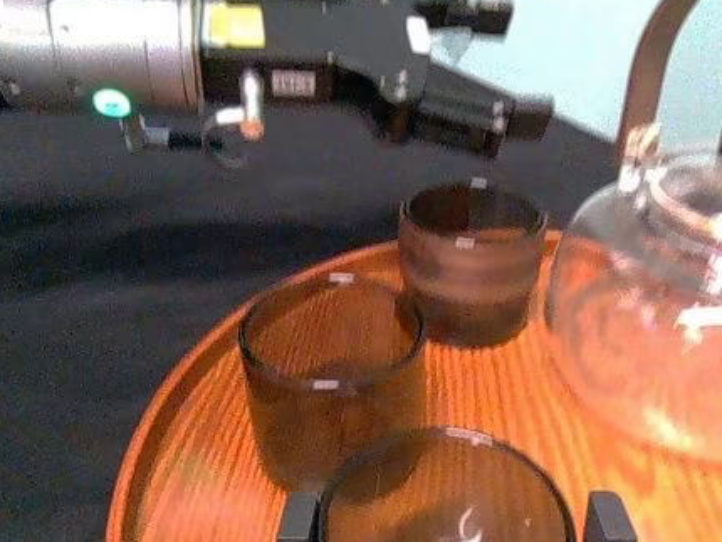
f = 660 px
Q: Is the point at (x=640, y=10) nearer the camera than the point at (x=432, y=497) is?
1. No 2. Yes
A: 1.
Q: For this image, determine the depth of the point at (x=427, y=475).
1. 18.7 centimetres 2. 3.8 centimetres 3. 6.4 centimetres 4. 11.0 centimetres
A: 1.
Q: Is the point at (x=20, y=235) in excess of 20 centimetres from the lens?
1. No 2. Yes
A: 2.
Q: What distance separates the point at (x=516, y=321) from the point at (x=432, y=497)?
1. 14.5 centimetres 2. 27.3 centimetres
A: 1.
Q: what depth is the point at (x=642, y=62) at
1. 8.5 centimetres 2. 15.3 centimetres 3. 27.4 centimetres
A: 3.
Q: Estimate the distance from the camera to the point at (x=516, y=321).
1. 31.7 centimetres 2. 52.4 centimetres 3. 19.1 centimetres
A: 1.
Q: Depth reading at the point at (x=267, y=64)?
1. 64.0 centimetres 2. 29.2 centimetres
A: 2.
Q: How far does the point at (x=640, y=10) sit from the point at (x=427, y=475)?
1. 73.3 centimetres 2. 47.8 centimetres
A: 2.
